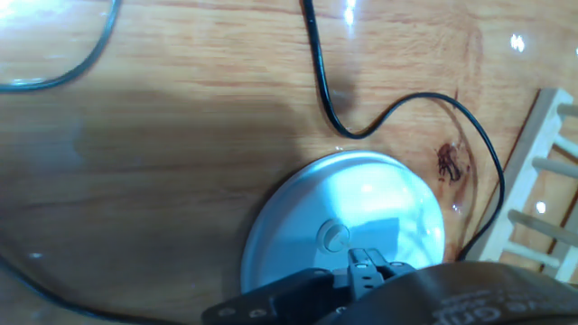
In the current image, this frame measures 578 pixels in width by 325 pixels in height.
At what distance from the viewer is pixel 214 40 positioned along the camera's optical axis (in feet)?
0.667

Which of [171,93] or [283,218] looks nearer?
[171,93]

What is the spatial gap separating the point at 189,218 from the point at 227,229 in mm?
23

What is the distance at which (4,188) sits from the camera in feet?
0.597

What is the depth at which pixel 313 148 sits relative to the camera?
245 mm

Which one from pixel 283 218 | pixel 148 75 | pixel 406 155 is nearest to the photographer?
pixel 148 75

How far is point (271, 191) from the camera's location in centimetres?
24.1

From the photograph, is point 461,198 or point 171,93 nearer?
point 171,93

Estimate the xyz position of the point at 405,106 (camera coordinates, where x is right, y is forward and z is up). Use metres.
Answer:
(0.073, 0.267, 0.037)

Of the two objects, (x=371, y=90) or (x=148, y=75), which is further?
(x=371, y=90)

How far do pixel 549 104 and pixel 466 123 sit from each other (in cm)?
7.2

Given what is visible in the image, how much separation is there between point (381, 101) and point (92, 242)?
182 millimetres

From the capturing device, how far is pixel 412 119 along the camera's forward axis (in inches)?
10.71

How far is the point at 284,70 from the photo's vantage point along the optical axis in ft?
0.735

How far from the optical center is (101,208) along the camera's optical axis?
0.664 feet

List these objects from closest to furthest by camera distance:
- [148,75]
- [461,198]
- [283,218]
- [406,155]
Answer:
[148,75] < [283,218] < [406,155] < [461,198]

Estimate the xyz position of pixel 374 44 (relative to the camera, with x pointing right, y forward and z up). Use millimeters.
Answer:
(47, 244, 71)

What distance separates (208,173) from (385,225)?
111mm

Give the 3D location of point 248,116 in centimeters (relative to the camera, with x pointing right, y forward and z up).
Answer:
(-2.5, 22.2, 2.6)

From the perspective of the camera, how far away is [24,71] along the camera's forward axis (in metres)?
0.173

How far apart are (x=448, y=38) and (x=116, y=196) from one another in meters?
0.222

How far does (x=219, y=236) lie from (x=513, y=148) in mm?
241

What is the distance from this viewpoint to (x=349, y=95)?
0.246 m
